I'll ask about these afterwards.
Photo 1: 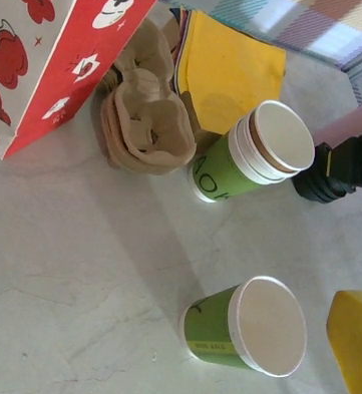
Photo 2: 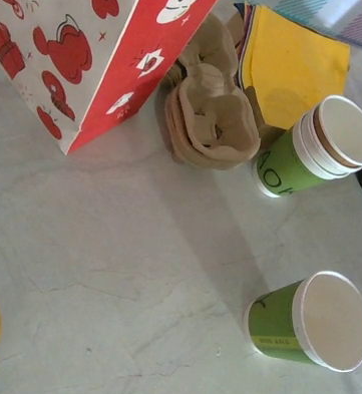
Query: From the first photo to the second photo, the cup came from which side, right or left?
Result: left
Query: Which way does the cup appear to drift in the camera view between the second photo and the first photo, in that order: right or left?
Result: left
